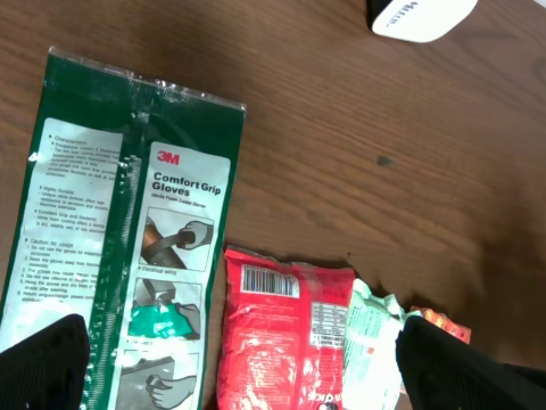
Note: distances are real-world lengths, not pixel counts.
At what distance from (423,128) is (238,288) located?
26.1 cm

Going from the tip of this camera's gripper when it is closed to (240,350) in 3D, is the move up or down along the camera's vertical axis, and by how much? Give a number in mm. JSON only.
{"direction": "down", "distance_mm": 66}

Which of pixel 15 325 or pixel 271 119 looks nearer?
pixel 15 325

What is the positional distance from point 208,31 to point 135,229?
0.171m

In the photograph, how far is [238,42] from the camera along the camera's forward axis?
0.306 metres

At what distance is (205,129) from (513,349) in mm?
404

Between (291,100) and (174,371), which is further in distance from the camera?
(291,100)

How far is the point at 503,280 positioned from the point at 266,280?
302 millimetres

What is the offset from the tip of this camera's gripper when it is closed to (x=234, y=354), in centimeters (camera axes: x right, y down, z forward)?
(-1.7, 7.0, 15.9)

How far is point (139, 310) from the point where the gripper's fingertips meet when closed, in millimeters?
166

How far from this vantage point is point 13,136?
0.225 metres

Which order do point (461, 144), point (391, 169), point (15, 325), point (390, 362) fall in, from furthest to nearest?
point (461, 144)
point (391, 169)
point (390, 362)
point (15, 325)

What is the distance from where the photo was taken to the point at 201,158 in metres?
0.268

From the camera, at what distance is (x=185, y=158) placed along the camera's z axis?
262 millimetres

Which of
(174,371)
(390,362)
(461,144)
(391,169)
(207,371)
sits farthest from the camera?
(461,144)

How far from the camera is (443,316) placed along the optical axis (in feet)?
1.185

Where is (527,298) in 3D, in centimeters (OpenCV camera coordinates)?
(28.4, 10.6, 43.8)

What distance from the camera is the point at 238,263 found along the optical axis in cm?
27.0

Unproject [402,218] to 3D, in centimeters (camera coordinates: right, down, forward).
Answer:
(12.3, 1.3, 36.7)

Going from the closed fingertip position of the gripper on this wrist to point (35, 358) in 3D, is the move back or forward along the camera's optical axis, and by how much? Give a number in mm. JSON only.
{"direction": "back", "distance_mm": 25}

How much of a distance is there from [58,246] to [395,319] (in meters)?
0.261

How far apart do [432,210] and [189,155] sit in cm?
25.6

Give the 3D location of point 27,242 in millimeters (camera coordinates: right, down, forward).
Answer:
(-152, 23, 214)

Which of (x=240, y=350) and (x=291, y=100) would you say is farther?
(x=291, y=100)

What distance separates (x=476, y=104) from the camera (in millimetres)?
433

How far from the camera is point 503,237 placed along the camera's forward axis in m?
0.431

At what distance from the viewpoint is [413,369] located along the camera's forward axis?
0.090m
